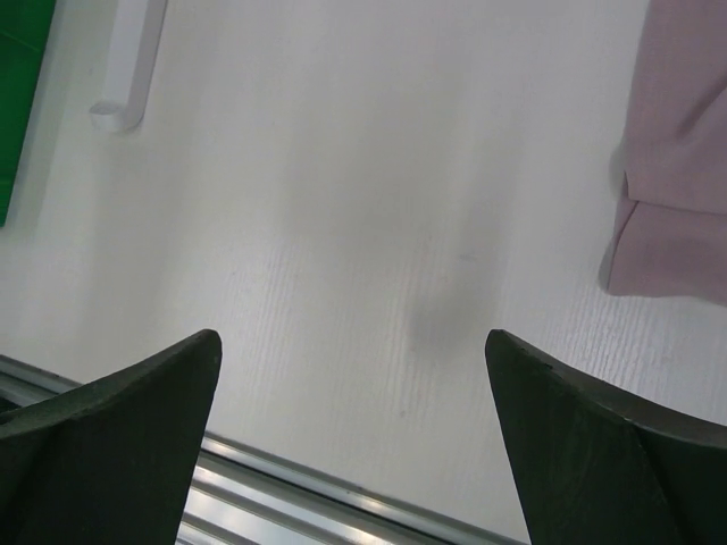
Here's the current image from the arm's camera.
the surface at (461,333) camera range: 296 millimetres
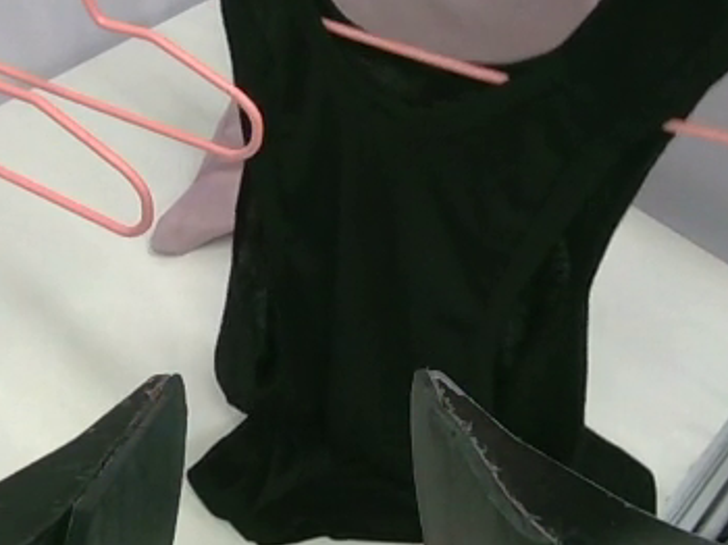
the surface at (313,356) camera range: 510 millimetres
